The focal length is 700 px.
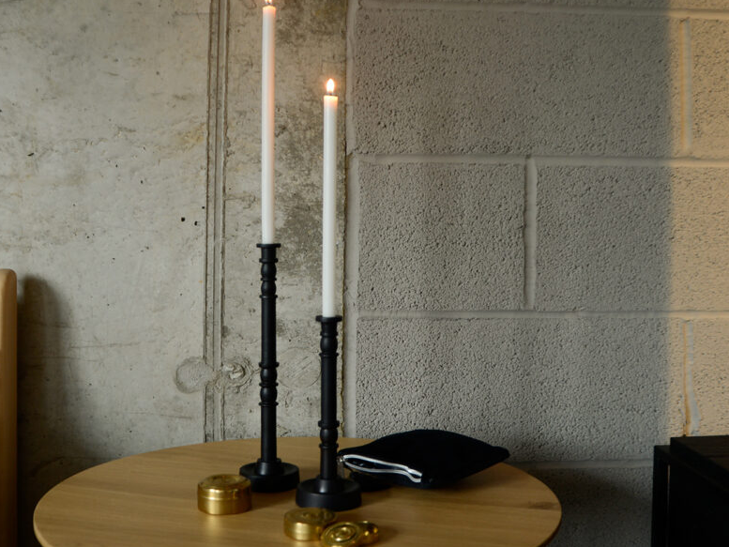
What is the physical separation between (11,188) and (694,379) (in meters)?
1.32

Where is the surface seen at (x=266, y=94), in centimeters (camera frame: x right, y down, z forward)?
(-13, -23, 89)

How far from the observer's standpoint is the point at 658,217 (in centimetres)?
136

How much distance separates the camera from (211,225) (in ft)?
4.17

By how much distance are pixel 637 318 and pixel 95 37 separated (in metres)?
1.13

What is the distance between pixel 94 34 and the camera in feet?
4.07

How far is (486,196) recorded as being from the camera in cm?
131

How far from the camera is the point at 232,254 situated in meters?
1.28

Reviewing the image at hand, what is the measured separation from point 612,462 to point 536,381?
211 mm

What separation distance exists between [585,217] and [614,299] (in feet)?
0.53

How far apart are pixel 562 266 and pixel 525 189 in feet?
0.52

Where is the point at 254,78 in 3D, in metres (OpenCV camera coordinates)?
(-0.20, -0.36, 1.28)

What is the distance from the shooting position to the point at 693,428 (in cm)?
138

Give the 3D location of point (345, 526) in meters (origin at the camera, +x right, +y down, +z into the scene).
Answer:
(-0.02, 0.28, 0.79)

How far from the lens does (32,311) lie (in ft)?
4.07

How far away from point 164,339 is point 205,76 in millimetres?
493

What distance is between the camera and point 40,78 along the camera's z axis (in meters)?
1.23

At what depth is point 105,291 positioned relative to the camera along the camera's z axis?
1.25 m
